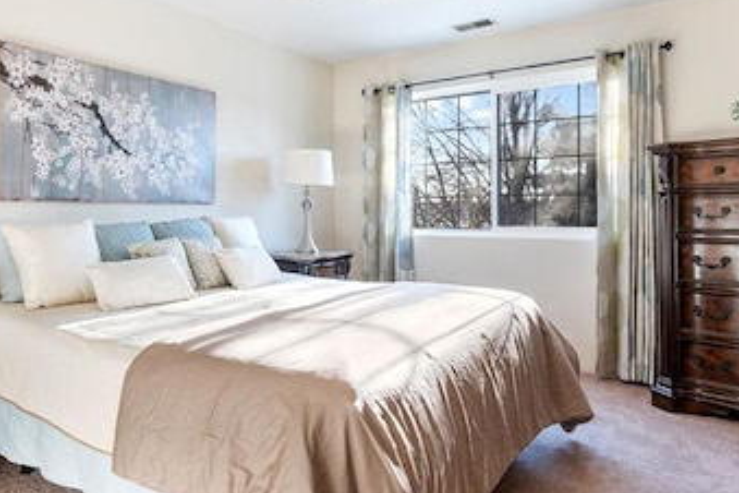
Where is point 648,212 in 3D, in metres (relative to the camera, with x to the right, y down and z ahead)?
(1.71, -0.24, 4.10)

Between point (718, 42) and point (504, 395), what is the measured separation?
2.96 metres

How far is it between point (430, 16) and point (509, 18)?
0.56 meters

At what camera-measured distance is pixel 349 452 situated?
1.42m

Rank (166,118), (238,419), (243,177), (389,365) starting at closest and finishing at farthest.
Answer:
1. (238,419)
2. (389,365)
3. (166,118)
4. (243,177)

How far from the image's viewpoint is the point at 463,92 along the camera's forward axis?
4.86 metres

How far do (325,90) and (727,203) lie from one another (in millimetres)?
3041

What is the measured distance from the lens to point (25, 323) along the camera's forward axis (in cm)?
208

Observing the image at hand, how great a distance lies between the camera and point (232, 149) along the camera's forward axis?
4.10m

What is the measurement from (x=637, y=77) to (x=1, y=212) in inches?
157

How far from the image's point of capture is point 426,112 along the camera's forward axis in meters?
5.08

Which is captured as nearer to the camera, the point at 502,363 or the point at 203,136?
the point at 502,363

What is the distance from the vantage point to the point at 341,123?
208 inches

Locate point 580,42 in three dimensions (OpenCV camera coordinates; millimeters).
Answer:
(1426, -1452, 4329)

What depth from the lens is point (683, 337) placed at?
12.3ft

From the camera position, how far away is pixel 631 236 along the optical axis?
417 cm

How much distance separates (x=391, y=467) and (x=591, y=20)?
3.83 m

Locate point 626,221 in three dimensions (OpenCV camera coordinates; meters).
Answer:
(1.62, -0.19, 4.18)

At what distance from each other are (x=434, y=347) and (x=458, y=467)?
0.36 metres

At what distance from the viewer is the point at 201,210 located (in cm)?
383

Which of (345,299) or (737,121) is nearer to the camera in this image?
(345,299)

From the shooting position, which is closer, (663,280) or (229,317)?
(229,317)

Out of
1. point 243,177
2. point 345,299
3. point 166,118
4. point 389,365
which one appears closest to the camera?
point 389,365
